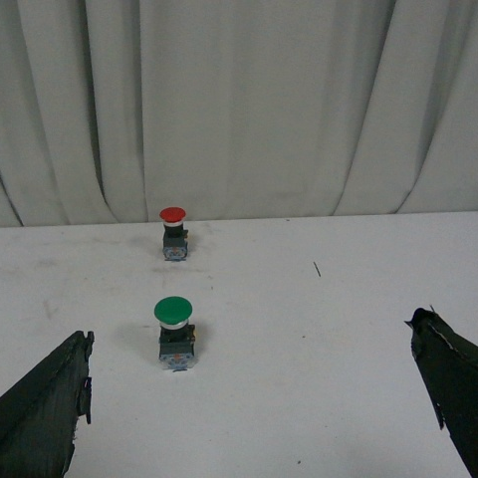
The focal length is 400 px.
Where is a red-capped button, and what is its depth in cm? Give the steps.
Position in the image: (170, 214)
Edges: (159, 215), (185, 215)
Apparent size = 185 − 159 = 26 px
True size ≈ 3.8 cm
Distance = focal length × true size / apparent size = 400 × 3.8 / 26 = 58.5 cm
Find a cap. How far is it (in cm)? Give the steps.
Position in the image: (173, 311)
Edges: (154, 312), (191, 312)
Apparent size = 191 − 154 = 37 px
True size ≈ 3.7 cm
Distance = focal length × true size / apparent size = 400 × 3.7 / 37 = 40.0 cm
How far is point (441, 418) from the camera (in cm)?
8.8
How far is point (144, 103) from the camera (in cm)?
57.3
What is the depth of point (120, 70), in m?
0.551
